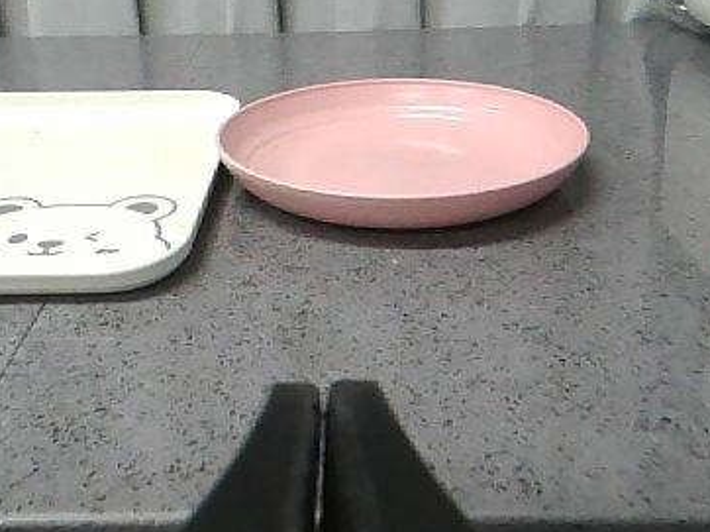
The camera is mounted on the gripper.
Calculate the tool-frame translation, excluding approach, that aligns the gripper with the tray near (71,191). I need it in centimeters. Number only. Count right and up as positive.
[-13.1, -10.5]
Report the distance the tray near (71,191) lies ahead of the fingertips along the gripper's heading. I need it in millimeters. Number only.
385
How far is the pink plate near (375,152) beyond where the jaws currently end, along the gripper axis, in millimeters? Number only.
426
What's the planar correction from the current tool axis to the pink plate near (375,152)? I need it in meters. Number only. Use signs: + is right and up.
[0.032, -0.096]
